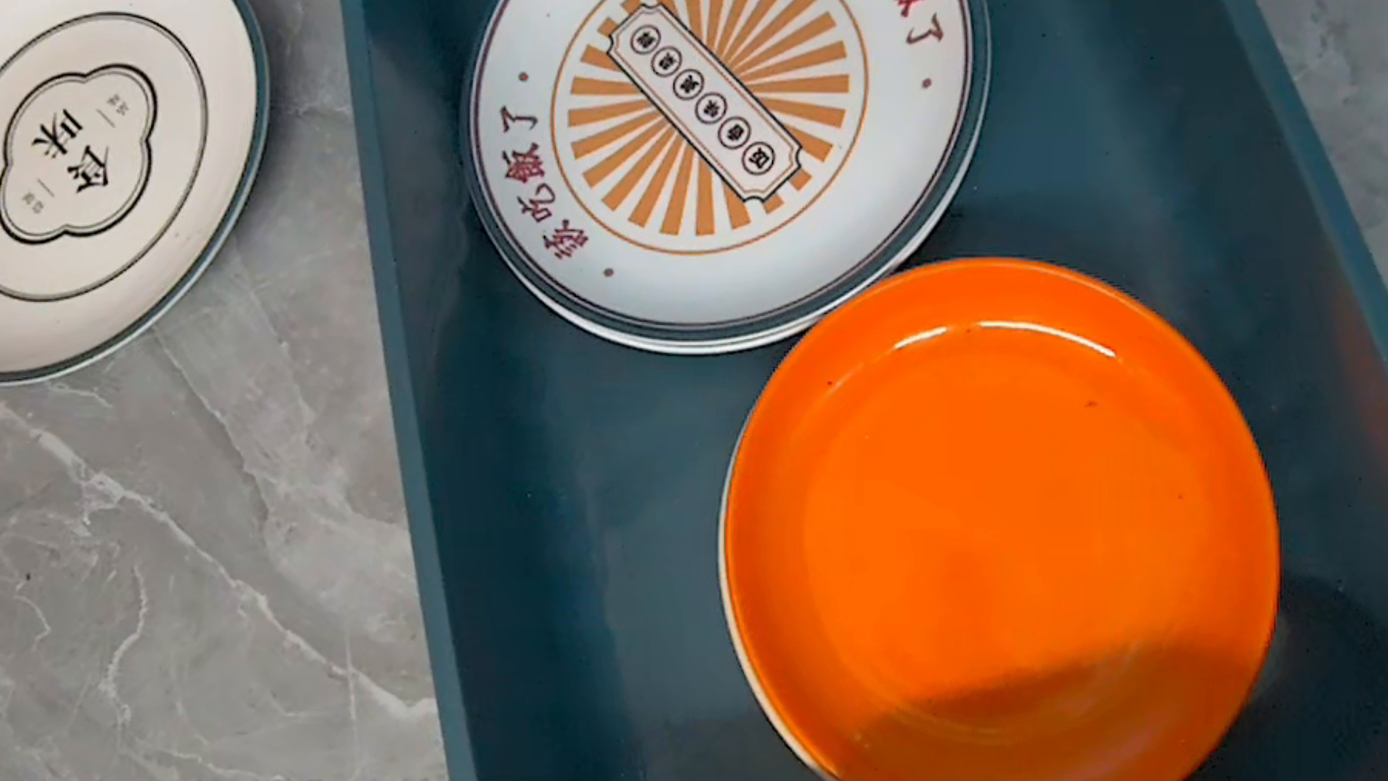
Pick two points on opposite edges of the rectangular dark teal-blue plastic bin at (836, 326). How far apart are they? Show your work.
Physical size ≈ 24.9 cm
Edge pixels: (401, 454), (1332, 181)
Size in pixels = √((1332 − 401)² + (454 − 181)²) = 970 px
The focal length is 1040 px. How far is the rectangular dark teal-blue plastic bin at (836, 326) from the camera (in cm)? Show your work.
Distance = focal length × physical size / size in pixels = 1040 × 24.9 / 970 = 26.7 cm
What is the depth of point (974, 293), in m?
0.31
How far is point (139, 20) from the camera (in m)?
0.43
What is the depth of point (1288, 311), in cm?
27.7
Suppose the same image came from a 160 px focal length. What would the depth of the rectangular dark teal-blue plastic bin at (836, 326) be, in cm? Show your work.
Distance = focal length × physical size / size in pixels = 160 × 24.9 / 970 = 4.1 cm
